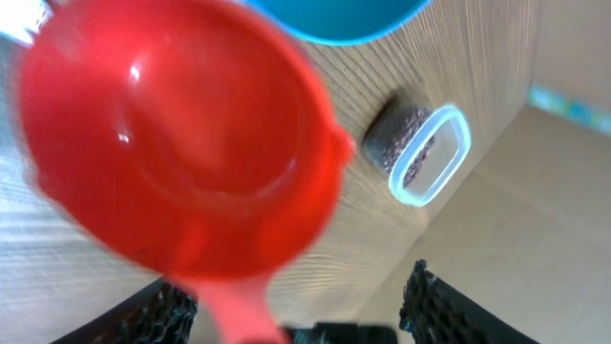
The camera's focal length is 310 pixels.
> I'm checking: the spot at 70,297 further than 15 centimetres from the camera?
yep
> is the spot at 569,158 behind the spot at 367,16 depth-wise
yep
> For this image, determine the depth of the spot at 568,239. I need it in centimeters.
67
